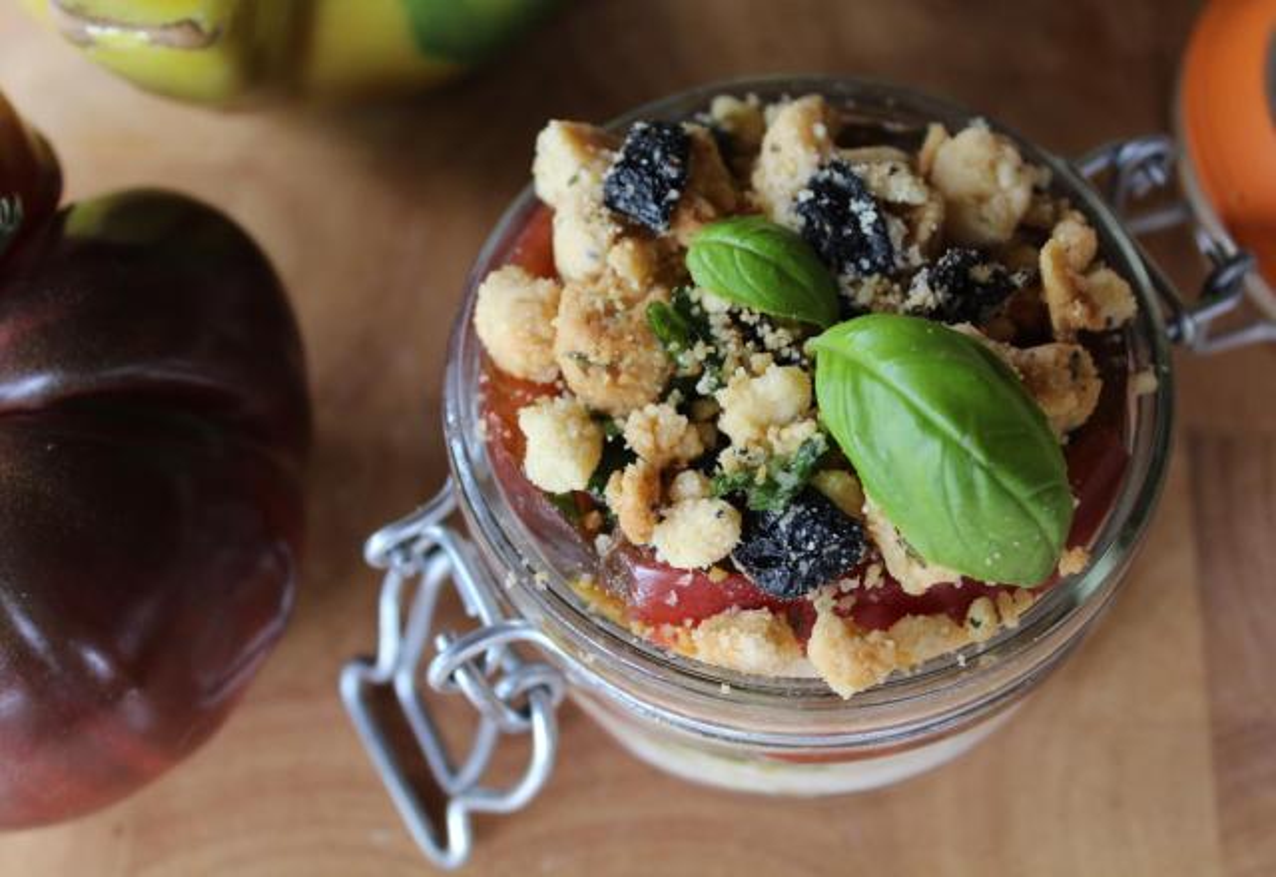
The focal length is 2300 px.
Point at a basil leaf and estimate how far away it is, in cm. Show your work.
Position in the image: (946, 445)
Edges: (842, 323), (1051, 569)
Span in the image = √((1051 − 842)² + (569 − 323)²) = 323 px
Actual span ≈ 3.8 cm
Distance from the camera = focal length × actual span / span in the image = 2300 × 3.8 / 323 = 27.1 cm
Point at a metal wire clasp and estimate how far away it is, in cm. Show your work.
Position in the image: (449, 672)
Edges: (421, 509), (465, 860)
Span in the image = √((465 − 421)² + (860 − 509)²) = 354 px
Actual span ≈ 5.2 cm
Distance from the camera = focal length × actual span / span in the image = 2300 × 5.2 / 354 = 33.8 cm
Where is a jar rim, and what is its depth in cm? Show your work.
Position in the image: (814, 698)
Edges: (509, 602), (1167, 387)
Span in the image = √((1167 − 509)² + (602 − 387)²) = 692 px
Actual span ≈ 9.1 cm
Distance from the camera = focal length × actual span / span in the image = 2300 × 9.1 / 692 = 30.2 cm
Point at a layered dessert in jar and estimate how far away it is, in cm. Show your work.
Position in the image: (808, 381)
Edges: (479, 309), (1125, 459)
Span in the image = √((1125 − 479)² + (459 − 309)²) = 663 px
Actual span ≈ 8.4 cm
Distance from the camera = focal length × actual span / span in the image = 2300 × 8.4 / 663 = 29.1 cm
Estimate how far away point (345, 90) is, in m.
0.375
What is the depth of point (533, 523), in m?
0.303
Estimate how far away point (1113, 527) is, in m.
0.304
